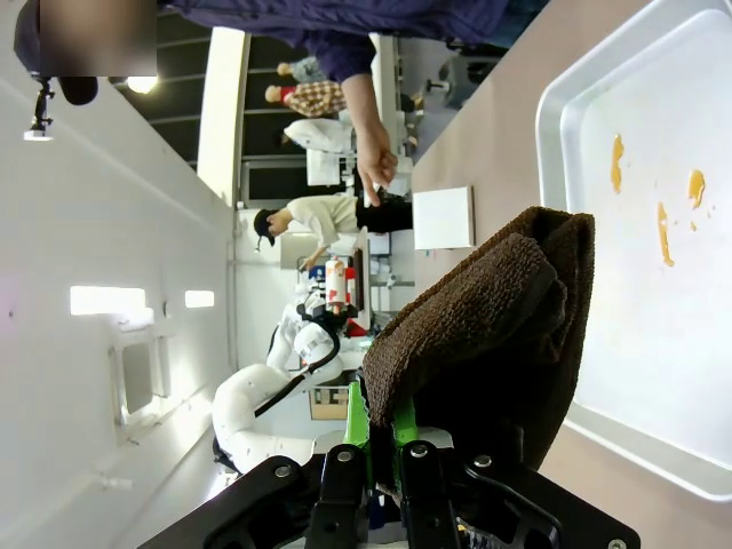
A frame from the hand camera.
distance from camera to the point at 646,423? Answer: 1 ft
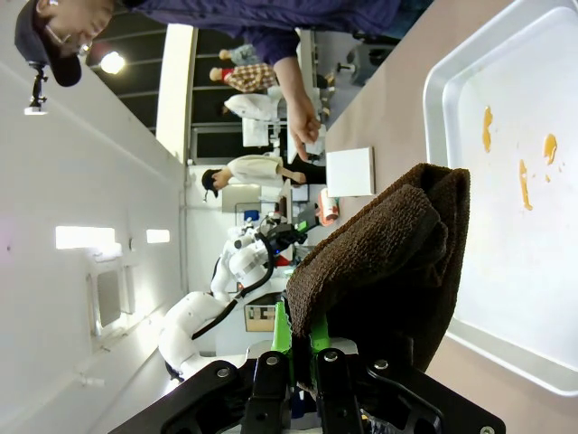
distance from camera to the point at 109,159? Answer: 10 ft
